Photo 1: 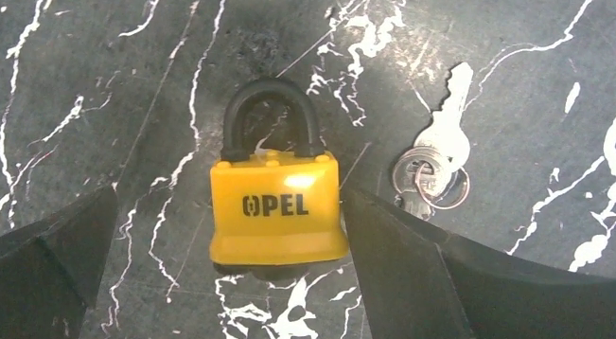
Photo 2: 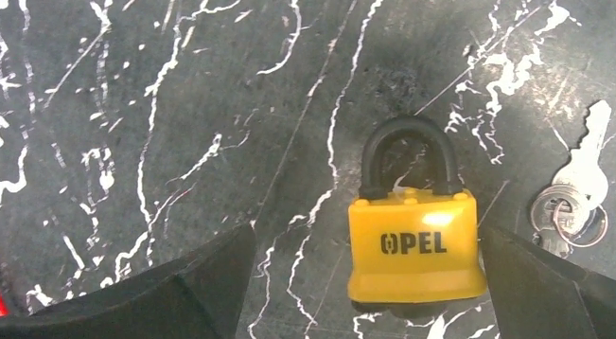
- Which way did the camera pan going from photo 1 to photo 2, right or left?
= left
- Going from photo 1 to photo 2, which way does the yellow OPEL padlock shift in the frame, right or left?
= right
